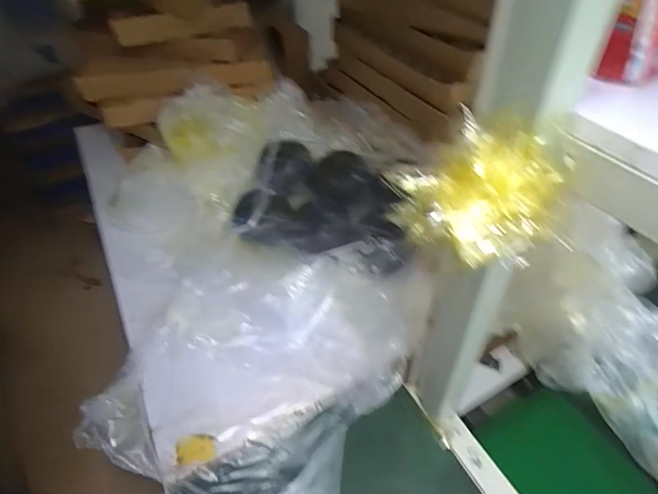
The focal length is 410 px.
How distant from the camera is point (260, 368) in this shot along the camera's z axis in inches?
28.06

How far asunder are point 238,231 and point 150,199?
30.1 centimetres

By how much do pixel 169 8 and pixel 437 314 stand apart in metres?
0.888

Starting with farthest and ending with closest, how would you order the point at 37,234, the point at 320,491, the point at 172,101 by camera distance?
1. the point at 37,234
2. the point at 172,101
3. the point at 320,491

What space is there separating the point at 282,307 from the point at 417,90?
25.72 inches

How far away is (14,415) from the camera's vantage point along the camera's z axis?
1949 mm

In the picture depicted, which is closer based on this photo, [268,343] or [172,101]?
[268,343]

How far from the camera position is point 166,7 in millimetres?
927

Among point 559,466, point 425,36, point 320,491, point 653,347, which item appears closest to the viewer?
point 320,491

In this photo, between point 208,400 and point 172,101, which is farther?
point 172,101

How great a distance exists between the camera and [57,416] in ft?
6.541

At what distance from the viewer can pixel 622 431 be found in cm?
62.8

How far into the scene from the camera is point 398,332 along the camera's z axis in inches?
27.44

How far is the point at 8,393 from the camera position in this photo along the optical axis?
194.8 cm

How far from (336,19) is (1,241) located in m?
1.709

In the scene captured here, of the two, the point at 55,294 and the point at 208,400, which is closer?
the point at 208,400

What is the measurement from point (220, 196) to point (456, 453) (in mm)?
712

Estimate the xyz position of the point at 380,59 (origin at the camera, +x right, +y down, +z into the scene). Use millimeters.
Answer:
(126, -457, 999)

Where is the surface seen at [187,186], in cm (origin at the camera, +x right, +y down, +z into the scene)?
(-33.0, -14.2, 97.4)

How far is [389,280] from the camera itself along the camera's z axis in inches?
29.21

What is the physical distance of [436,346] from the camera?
56.2 centimetres

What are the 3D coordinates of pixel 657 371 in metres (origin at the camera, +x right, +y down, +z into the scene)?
(0.542, 0.206, 0.658)

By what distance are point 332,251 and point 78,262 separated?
1.642m
